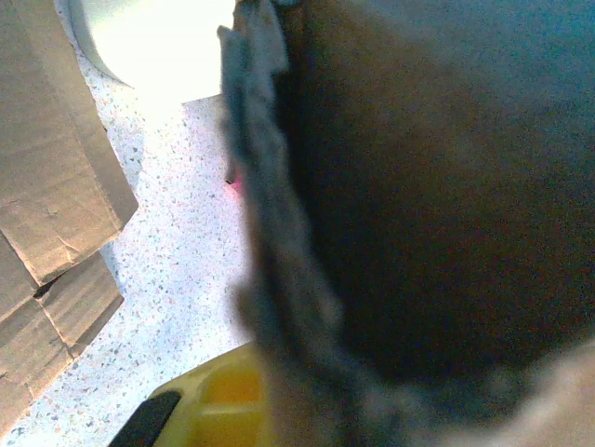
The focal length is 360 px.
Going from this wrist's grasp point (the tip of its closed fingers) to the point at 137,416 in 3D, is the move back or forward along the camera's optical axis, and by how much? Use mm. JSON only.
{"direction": "back", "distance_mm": 36}

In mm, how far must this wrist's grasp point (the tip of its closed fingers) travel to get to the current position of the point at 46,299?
163

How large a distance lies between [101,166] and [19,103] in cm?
5.2

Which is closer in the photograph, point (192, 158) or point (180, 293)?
point (180, 293)

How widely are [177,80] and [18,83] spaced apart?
4.56 inches

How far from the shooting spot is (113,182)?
224mm

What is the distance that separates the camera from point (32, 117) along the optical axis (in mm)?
175

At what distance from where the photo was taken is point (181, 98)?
1.017 feet

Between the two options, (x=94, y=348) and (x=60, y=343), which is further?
(x=94, y=348)

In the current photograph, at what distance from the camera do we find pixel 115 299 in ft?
0.765

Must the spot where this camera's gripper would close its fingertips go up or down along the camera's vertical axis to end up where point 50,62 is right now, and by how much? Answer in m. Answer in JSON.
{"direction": "up", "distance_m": 0.117}

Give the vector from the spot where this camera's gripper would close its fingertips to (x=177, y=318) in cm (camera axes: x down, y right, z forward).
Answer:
(4.3, -9.8, 19.7)

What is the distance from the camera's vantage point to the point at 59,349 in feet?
0.627

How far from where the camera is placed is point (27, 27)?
0.569 feet

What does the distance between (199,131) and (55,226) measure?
19.3 centimetres

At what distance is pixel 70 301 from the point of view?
0.201 meters

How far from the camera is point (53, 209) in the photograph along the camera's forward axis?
0.616ft

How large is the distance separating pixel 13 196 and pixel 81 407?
0.121 m

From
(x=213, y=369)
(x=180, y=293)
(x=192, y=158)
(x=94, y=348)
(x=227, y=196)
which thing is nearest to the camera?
(x=213, y=369)

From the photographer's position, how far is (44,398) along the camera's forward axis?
0.184 metres

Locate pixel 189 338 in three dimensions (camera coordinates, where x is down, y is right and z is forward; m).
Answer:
(0.096, -0.090, 0.301)

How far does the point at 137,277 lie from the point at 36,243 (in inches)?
3.12

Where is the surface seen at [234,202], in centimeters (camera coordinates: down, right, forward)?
(-2.3, -7.1, 41.0)

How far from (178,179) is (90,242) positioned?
0.124 meters

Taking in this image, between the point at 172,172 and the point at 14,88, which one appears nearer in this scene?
the point at 14,88

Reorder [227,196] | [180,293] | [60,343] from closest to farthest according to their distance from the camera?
1. [60,343]
2. [180,293]
3. [227,196]

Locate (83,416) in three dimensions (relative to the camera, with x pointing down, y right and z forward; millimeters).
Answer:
(109, -121, 202)
